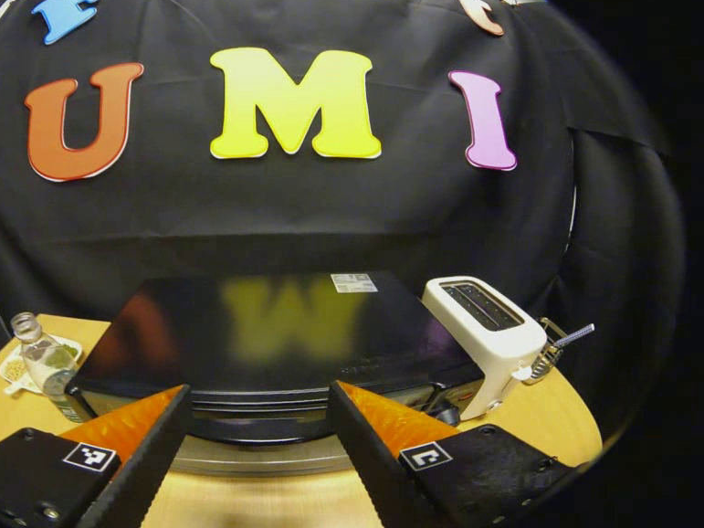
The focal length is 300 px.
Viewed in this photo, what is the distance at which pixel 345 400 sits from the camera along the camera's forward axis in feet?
0.410

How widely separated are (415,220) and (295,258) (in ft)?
0.964

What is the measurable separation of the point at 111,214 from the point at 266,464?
0.585m

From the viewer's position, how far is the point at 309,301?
0.294 metres

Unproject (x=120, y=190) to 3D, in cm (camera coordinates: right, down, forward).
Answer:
(-45.1, -17.6, 43.1)

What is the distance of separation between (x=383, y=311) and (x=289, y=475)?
8.75 inches

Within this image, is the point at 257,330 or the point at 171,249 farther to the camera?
the point at 171,249

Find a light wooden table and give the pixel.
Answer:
(249, 514)

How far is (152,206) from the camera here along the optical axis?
47.1 centimetres

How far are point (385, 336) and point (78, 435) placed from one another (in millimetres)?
231

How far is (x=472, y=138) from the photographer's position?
62.9cm

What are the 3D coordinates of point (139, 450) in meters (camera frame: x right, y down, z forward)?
(-0.063, 0.074, 0.058)

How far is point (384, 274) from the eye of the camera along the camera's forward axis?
0.386 meters

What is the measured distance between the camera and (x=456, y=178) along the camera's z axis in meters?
0.658

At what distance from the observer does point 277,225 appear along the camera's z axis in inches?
22.40

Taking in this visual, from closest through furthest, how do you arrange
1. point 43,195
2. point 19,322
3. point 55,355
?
1. point 19,322
2. point 55,355
3. point 43,195

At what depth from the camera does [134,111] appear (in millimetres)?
387

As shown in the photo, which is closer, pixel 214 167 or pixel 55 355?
pixel 55 355
